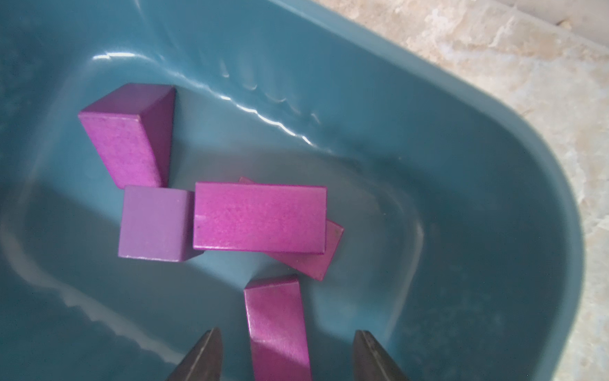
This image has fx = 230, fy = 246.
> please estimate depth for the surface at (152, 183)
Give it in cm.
12.3cm from the camera.
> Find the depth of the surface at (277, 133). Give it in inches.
Estimated at 5.4in.
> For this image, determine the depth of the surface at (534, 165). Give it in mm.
The camera is 74mm from the surface at (534, 165).
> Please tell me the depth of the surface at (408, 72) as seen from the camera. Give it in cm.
Around 7.5cm.
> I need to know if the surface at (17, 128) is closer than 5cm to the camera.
No.
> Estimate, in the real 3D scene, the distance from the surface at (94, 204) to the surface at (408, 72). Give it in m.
About 0.168m, straight-line.
